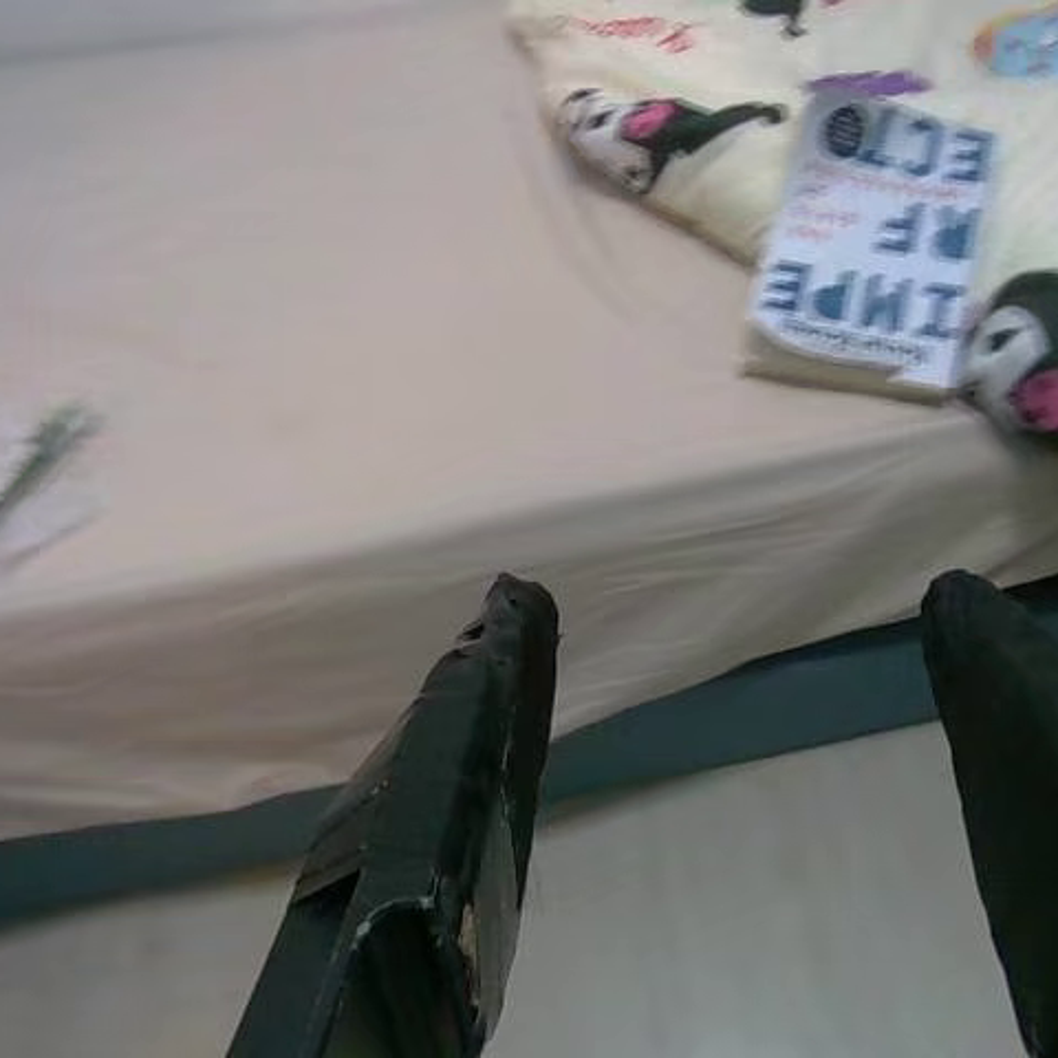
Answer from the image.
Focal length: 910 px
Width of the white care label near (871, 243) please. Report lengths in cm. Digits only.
13.3
